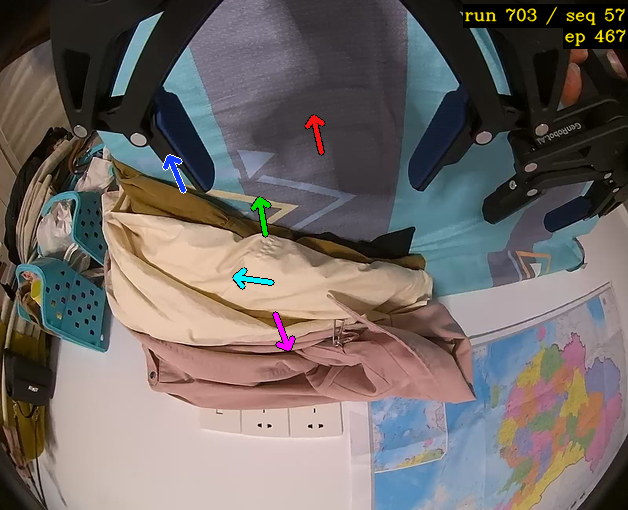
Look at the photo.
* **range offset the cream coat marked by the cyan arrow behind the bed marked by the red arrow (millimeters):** 49
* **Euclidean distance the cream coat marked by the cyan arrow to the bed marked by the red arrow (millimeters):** 180
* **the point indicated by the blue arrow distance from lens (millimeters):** 77
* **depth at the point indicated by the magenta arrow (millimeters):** 304
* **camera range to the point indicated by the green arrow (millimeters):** 280
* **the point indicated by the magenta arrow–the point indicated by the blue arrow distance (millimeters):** 281
